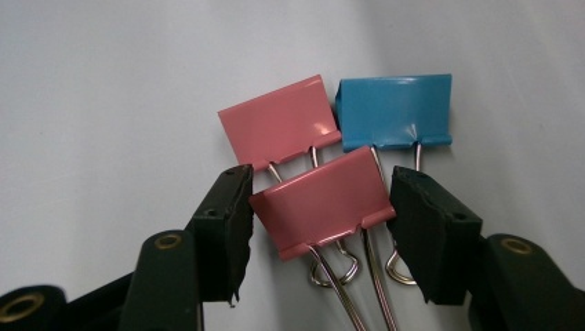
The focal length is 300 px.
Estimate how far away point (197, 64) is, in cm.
14.1
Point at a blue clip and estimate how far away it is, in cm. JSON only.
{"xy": [392, 108], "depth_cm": 11.1}
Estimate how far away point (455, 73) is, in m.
0.134
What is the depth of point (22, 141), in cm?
13.1
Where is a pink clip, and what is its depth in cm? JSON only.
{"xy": [313, 210], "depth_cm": 8.5}
